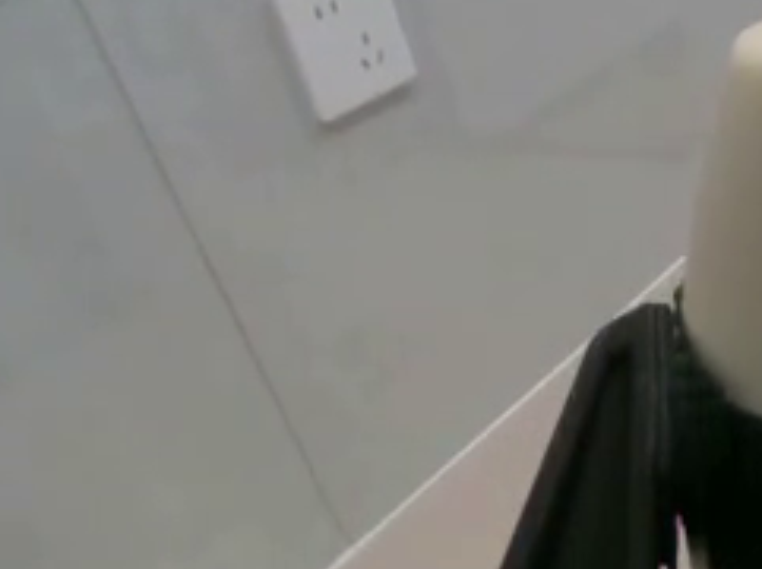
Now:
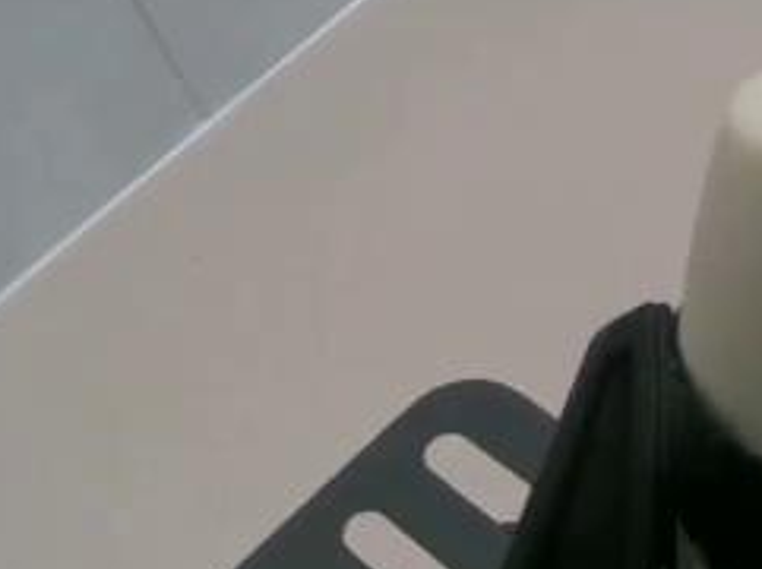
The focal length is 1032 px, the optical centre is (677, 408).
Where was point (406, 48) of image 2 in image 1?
[515, 478]
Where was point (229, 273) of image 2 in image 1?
out of view
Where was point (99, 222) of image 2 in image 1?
out of view
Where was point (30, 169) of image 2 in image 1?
out of view
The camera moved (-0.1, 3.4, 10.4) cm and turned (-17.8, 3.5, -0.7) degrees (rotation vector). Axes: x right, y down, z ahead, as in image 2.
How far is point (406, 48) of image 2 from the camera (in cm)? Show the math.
Match in image 1: (515, 478)
Lens distortion: small
Without the rotation = (515, 478) rotated by (17.8, -3.5, 0.7) degrees = (445, 149)
Shift in y = 149 - 48 = 101 px
Pixels from centre = 149 - 408 = -259 px
Depth = (focal length * move down - pixels from centre * move ahead) / shift = (1032 * 3.4 - (-259) * 10.4) / 101 = (3508.8 - (-2693.6)) / 101 = 6202.4 / 101 = 61.4 cm
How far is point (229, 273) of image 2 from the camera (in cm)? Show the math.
Match in image 1: out of view, so can't triangulate
Depth ≈ 51.0 cm
